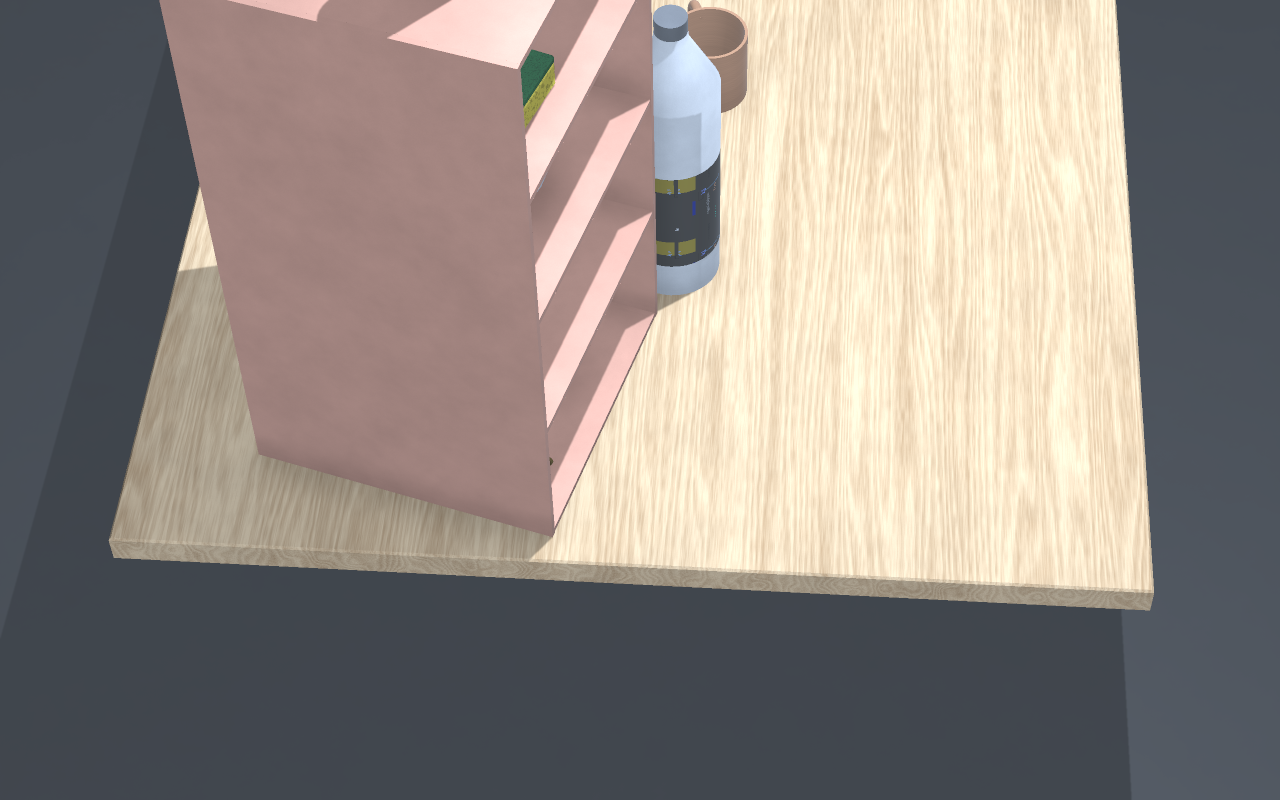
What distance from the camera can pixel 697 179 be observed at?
228.0 cm

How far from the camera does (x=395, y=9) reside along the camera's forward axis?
1.826m

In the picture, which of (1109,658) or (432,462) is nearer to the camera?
(432,462)

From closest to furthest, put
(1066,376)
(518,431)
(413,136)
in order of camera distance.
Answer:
(413,136), (518,431), (1066,376)

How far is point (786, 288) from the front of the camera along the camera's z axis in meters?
2.395

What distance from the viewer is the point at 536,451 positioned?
2127mm

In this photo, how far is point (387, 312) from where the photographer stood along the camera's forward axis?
2.053m

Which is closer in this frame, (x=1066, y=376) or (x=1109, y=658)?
(x=1066, y=376)

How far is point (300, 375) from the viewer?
7.098 ft

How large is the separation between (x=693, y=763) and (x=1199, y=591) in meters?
0.636

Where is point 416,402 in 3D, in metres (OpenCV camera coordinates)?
(-0.188, 0.002, 2.134)

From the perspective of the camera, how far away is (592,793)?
110.74 inches

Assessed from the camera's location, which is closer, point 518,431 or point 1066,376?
point 518,431

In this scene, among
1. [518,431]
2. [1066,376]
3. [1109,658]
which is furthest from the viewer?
[1109,658]

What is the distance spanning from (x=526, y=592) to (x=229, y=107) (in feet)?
3.819

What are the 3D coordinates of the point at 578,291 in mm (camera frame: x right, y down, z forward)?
(-53, -94, 2205)

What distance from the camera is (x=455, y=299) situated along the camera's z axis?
200.9 cm

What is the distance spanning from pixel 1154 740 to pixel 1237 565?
270 mm

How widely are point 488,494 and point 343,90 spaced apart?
1.524 ft

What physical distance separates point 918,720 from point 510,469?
0.876m

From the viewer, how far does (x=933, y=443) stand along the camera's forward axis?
227.5 cm

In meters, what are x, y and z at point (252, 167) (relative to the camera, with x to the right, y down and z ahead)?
(-0.301, -0.181, 1.971)

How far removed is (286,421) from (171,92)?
1.421m
